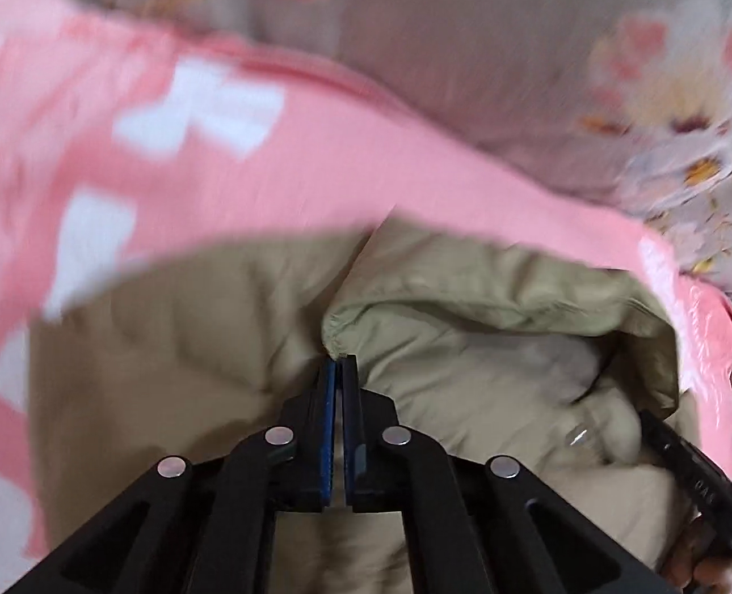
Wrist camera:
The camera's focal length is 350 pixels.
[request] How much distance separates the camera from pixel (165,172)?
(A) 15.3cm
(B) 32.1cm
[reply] (A)
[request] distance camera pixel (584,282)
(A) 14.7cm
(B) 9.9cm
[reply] (A)
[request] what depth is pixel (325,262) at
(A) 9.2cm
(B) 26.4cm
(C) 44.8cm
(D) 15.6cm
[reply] (D)
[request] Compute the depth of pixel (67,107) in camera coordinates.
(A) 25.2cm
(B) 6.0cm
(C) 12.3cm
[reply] (C)
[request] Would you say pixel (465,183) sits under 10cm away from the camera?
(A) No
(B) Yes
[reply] (A)
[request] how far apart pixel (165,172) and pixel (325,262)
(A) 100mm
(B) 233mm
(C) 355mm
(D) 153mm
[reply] (A)
